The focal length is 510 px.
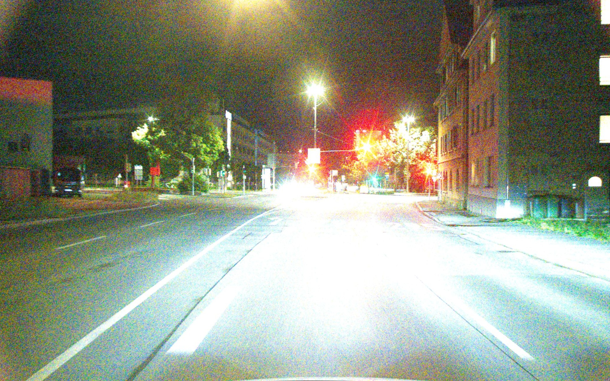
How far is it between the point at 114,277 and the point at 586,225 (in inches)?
654

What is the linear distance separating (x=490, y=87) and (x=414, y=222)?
29.6ft

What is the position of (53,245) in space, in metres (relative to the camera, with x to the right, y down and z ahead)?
(-6.00, 1.30, 11.97)

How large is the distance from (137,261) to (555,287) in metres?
7.59

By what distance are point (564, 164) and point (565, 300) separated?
67.1 ft

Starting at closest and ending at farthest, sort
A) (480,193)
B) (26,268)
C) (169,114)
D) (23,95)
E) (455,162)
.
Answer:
(26,268) → (480,193) → (455,162) → (23,95) → (169,114)

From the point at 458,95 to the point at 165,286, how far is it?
35835mm

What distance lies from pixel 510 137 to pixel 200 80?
4833 centimetres

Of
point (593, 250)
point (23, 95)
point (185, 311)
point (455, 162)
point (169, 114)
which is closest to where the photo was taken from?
point (185, 311)

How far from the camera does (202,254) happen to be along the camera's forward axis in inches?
448

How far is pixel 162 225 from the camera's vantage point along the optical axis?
18411 millimetres

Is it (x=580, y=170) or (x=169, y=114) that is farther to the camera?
(x=169, y=114)

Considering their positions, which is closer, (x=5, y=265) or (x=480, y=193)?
(x=5, y=265)

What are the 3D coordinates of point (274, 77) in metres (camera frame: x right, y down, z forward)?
(-1.47, -4.37, 21.34)

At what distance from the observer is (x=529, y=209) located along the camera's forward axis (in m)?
25.6

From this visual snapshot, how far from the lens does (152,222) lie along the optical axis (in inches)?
768

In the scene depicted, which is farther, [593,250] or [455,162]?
[455,162]

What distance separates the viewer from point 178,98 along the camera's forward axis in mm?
63561

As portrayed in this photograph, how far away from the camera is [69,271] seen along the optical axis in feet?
28.8

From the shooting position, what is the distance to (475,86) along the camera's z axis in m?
32.4

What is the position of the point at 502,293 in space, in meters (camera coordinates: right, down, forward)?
(2.92, 1.53, 7.77)

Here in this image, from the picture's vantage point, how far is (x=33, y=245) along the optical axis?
1182 centimetres

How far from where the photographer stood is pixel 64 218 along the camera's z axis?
1933 cm
